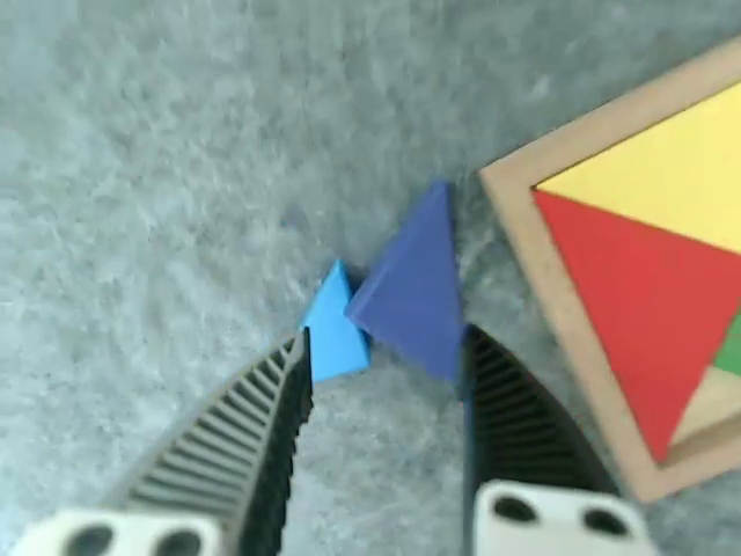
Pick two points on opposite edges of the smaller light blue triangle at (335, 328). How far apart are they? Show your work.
Actual span: about 2.9 cm
Edges: (326, 277), (343, 373)
Span in pixels = sqrt((343 - 326)^2 + (373 - 277)^2) = 97 px
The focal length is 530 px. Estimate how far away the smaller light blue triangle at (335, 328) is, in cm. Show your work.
Distance from the camera = focal length * actual span / span in pixels = 530 * 2.9 / 97 = 15.8 cm
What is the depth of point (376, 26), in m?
0.147
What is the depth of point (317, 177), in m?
0.154
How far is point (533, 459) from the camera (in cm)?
8.5
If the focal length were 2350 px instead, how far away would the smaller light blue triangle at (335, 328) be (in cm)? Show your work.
Distance from the camera = focal length * actual span / span in pixels = 2350 * 2.9 / 97 = 70.3 cm
